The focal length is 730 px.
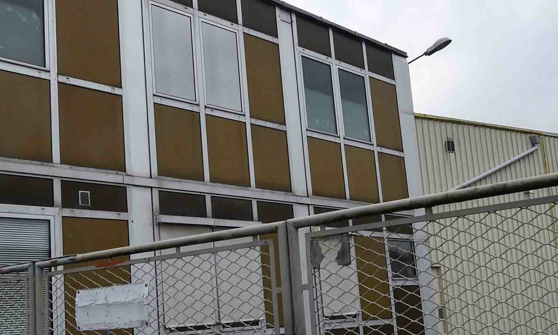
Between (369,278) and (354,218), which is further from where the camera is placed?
(369,278)

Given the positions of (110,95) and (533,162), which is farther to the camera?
(533,162)

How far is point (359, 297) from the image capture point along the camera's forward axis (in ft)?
12.4

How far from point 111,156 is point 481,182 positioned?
437 inches

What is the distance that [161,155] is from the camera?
8.83 metres

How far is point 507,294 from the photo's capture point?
34.8ft

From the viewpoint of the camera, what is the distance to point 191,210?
8970 millimetres

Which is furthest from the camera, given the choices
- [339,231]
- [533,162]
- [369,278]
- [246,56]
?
[533,162]

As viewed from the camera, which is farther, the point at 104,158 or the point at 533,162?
the point at 533,162

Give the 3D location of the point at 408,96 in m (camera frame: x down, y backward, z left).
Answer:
(-1.26, -13.45, -2.29)

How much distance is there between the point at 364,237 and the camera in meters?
4.81

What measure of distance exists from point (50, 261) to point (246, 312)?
3.26 metres

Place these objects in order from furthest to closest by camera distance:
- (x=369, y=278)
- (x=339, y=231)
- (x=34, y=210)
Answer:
(x=34, y=210) > (x=369, y=278) > (x=339, y=231)

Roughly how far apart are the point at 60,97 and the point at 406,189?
22.0ft

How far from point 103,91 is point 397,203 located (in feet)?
19.0

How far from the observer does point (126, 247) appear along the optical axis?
4154mm

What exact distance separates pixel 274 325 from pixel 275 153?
22.6 feet

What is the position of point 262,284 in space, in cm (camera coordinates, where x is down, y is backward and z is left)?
(61, -379, 9)

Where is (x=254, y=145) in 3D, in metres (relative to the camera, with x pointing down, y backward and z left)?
(-0.29, -10.09, 0.35)

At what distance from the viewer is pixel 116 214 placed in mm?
8120

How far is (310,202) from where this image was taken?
10.7 meters

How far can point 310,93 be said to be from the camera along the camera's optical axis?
11.4m

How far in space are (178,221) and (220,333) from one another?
405 cm
